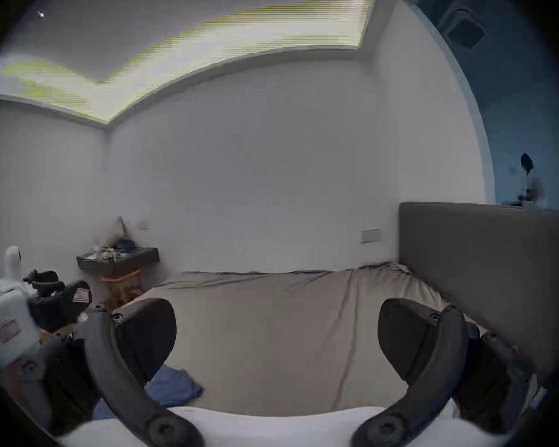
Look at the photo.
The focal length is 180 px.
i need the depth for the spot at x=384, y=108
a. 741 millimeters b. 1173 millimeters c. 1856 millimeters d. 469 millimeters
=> b
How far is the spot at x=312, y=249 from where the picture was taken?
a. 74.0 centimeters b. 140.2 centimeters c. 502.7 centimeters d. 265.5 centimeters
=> b
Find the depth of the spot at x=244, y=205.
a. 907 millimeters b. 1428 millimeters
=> b
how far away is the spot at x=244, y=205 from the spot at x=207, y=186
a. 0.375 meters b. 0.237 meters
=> a
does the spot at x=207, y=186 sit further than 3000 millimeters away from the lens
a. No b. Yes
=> a
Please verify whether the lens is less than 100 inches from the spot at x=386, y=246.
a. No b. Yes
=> b
